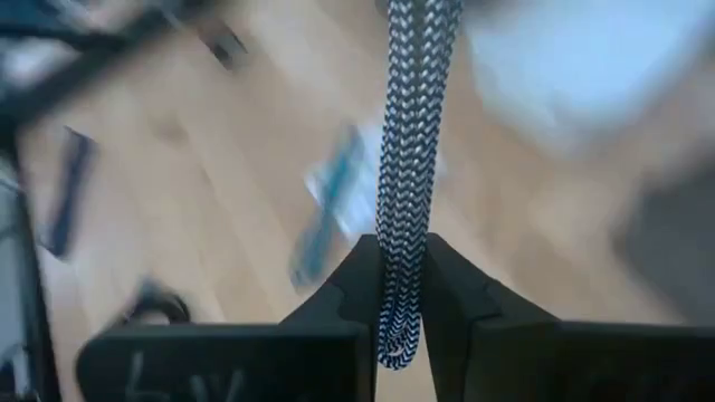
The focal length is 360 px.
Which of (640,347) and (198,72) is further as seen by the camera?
(198,72)

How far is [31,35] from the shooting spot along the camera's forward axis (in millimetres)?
475

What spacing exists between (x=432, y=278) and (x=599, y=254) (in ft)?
0.896

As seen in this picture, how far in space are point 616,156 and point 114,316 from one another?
513 millimetres

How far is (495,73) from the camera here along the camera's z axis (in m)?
0.369

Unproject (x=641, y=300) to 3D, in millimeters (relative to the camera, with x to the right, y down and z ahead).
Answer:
(214, 76, 269)

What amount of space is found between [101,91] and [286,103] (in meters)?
0.324

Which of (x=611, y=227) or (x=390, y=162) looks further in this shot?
(x=611, y=227)

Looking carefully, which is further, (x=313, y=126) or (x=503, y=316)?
(x=313, y=126)

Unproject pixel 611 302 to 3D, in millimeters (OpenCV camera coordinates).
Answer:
(194, 78, 274)

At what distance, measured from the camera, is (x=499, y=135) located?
351 mm

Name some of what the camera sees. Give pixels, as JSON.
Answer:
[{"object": "black-and-white braided cord", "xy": [412, 123]}]

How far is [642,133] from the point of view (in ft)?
1.043

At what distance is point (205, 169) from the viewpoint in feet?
1.407

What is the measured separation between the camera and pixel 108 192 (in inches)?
17.83

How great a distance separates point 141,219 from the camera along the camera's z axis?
423 millimetres

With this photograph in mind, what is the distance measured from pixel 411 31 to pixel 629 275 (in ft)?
0.983

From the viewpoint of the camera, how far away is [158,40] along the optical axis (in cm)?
55.7
